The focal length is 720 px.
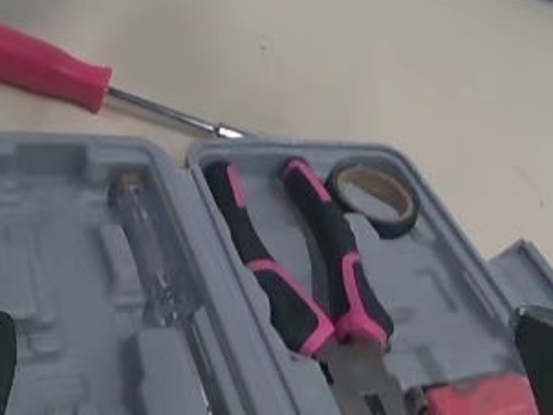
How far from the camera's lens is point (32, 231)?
255mm

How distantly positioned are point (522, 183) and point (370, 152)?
0.414 ft

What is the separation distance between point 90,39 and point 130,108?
60mm

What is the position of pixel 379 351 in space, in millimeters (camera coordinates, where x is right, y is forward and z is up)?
(37, 260, -53)

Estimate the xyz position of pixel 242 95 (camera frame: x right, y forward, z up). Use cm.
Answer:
(-1.9, 39.1, 6.0)

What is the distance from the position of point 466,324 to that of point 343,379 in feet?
0.249

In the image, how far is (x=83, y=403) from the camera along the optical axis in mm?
211

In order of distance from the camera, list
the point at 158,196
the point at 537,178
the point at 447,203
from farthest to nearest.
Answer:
the point at 537,178, the point at 447,203, the point at 158,196

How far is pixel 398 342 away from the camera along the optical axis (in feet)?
0.915

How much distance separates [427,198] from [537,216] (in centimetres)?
10.0

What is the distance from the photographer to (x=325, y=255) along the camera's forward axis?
0.295m

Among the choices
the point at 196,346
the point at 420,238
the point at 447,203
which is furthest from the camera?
the point at 447,203

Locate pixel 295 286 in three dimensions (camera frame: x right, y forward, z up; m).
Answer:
(0.007, 0.266, -0.029)

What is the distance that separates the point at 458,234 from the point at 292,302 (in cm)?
10.1

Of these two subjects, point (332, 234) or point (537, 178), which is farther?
point (537, 178)

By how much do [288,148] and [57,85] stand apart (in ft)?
0.360

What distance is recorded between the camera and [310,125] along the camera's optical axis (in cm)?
39.4

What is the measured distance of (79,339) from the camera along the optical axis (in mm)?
229

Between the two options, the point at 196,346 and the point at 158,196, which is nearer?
the point at 196,346

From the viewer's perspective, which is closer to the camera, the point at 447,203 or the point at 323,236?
the point at 323,236

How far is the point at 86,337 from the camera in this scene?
0.230 m

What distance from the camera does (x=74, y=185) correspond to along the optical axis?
11.01 inches

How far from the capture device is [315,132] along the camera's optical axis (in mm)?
390
